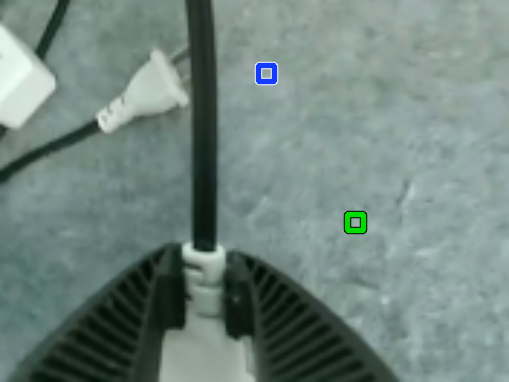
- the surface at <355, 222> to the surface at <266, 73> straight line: 3 in
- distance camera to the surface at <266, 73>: 8 in
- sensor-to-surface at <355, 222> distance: 7 in
